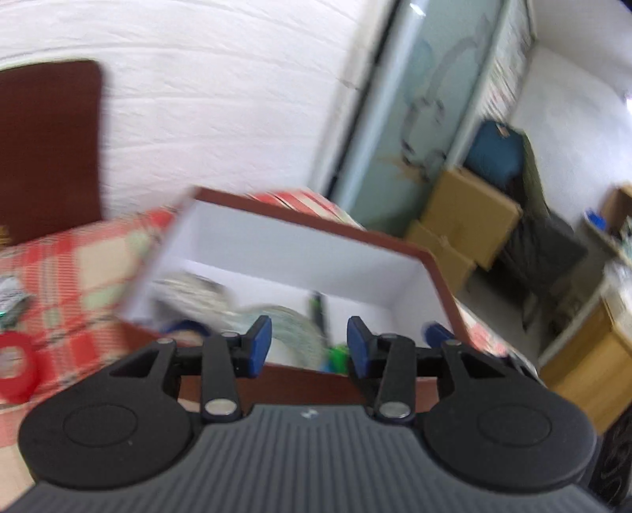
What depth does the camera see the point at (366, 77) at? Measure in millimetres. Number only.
596
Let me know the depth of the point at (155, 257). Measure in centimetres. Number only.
20.0
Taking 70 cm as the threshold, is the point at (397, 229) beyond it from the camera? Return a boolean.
True
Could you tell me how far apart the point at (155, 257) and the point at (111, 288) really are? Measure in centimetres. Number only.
11.8
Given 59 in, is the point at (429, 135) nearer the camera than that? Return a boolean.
True
